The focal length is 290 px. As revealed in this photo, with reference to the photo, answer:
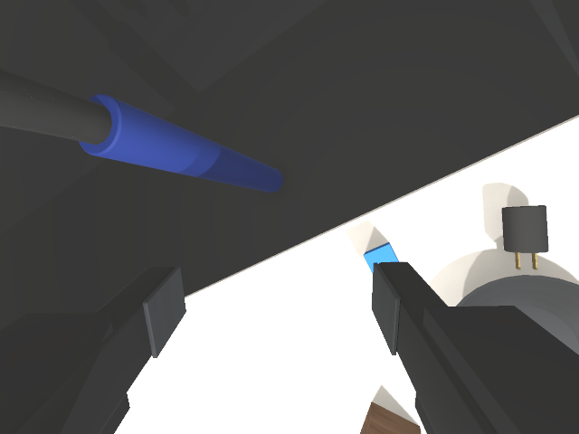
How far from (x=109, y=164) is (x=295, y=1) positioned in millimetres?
1030

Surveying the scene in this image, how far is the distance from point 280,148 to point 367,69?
1.269 ft

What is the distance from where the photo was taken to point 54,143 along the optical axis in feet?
4.67

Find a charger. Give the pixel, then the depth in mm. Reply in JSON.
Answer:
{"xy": [525, 231], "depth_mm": 250}

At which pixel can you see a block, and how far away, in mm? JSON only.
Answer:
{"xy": [380, 255], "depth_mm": 287}

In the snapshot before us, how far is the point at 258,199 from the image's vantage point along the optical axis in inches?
42.36

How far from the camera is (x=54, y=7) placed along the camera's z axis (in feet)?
4.67

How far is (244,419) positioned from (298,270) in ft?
0.67

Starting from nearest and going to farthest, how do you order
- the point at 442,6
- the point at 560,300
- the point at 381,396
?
1. the point at 560,300
2. the point at 381,396
3. the point at 442,6

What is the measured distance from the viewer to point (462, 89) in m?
0.86

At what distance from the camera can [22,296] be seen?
4.919ft

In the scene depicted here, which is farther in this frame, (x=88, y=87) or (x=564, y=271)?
(x=88, y=87)

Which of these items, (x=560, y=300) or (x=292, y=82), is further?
(x=292, y=82)

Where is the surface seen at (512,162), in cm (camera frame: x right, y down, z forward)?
(21.2, -5.2, 27.6)

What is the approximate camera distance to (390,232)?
31.0cm

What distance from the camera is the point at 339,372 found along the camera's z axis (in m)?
0.33

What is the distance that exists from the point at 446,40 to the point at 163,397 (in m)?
1.13

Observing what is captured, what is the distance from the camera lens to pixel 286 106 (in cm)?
104.1

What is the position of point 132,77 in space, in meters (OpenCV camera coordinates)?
(-0.688, -0.612, 1.267)
